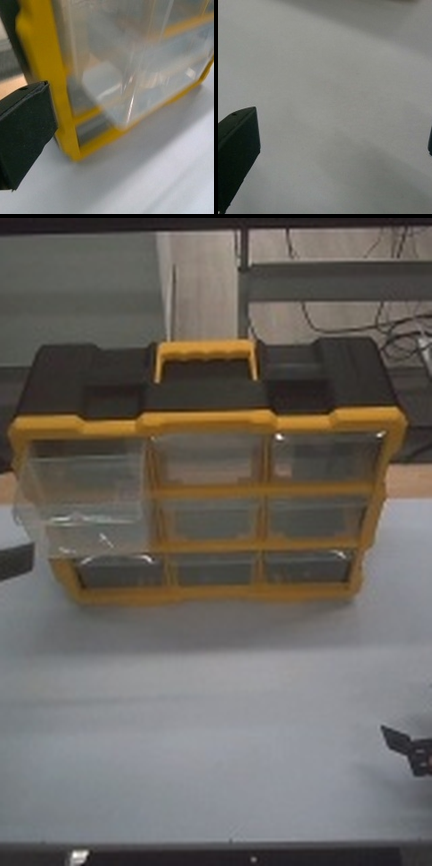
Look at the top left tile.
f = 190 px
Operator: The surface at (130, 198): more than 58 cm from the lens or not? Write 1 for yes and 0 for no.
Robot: 0
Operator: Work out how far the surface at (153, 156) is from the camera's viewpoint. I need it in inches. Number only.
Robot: 14.7
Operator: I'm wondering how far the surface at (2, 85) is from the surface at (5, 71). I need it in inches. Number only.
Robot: 43.5
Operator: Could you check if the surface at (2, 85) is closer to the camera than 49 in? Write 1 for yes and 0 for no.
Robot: 1
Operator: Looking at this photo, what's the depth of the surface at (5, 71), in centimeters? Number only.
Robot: 150.2
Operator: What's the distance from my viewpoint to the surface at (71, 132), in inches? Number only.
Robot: 11.1
